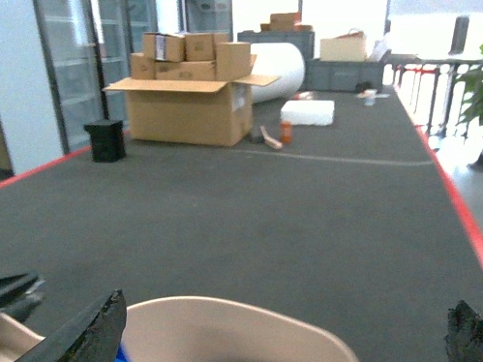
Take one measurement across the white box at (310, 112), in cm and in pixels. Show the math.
Actual span ~ 25.0 cm
Edge pixels: (281, 111), (333, 113)
Apparent span = sqrt((333 - 281)**2 + (113 - 111)**2) = 52 px
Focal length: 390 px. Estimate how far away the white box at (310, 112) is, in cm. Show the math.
Distance = focal length * actual span / apparent span = 390 * 25.0 / 52 = 187.5 cm
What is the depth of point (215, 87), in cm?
135.3
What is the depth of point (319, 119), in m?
1.86
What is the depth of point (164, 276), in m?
0.72
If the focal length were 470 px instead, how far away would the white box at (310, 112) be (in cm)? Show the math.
Distance = focal length * actual span / apparent span = 470 * 25.0 / 52 = 226.0 cm
